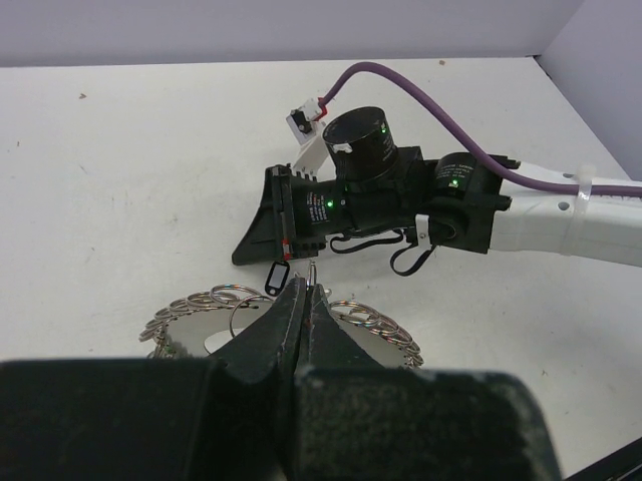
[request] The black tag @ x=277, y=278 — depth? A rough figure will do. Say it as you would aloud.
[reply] Forty-seven centimetres
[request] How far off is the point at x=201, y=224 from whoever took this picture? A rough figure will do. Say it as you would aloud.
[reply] Forty-eight centimetres
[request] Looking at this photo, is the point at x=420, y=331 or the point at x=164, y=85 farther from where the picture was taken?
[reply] The point at x=164, y=85
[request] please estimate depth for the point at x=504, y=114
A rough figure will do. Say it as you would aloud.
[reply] Seventy-four centimetres
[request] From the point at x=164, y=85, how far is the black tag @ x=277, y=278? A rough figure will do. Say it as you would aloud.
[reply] Thirty-four centimetres
